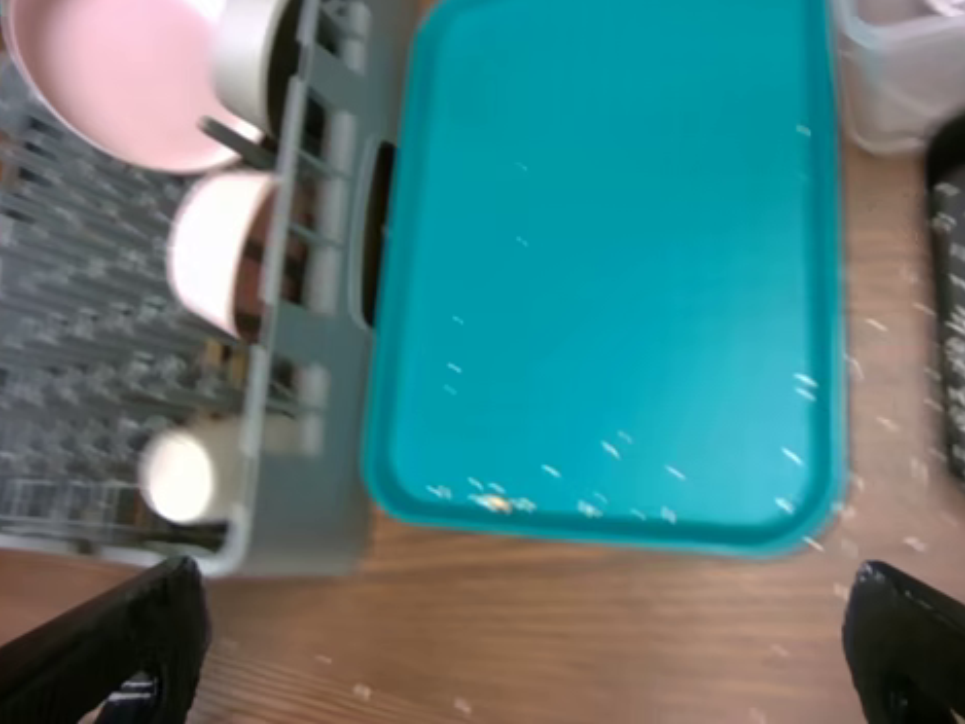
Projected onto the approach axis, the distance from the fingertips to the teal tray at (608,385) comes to 28.8 cm.
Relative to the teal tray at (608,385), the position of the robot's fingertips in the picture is lower.
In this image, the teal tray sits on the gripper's right.
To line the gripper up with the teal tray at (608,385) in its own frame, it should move 5.0 cm right and 11.6 cm down.
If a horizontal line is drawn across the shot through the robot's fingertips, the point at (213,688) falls below it.
